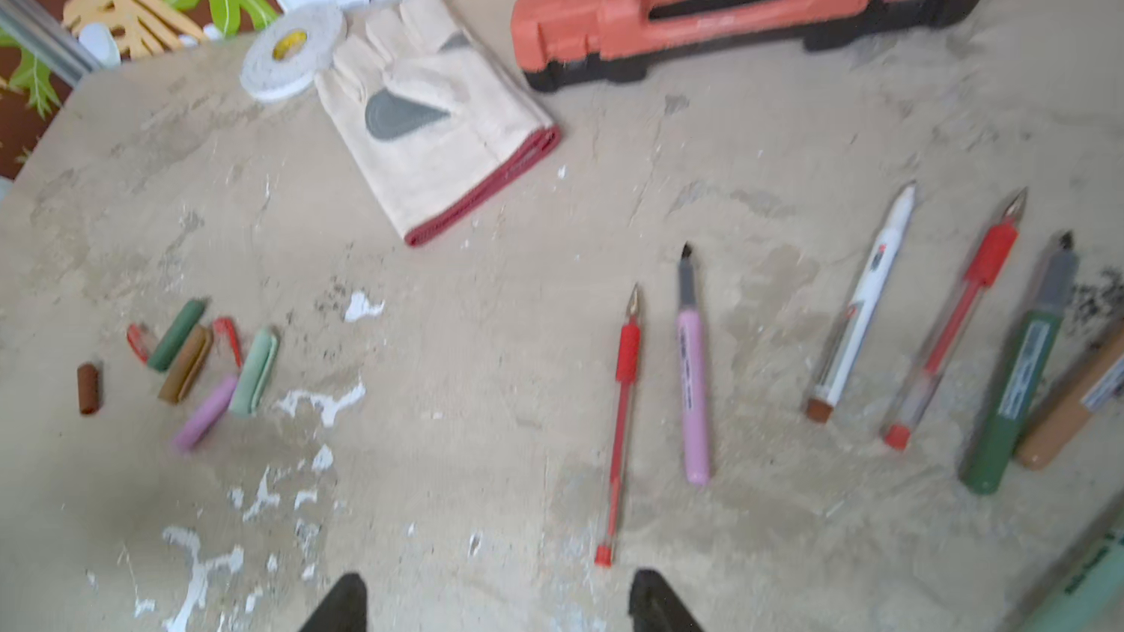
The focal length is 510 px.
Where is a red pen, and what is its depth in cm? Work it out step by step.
Position in the image: (985, 266)
Endpoints: (890, 446), (1027, 188)
Span in pixels = √((1027 - 890)² + (446 - 188)²) = 292 px
Actual span ≈ 13.8 cm
Distance = focal length · actual span / span in pixels = 510 · 13.8 / 292 = 24.1 cm
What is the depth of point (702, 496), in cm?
23.6
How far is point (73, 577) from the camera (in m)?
0.34
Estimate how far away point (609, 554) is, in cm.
23.5
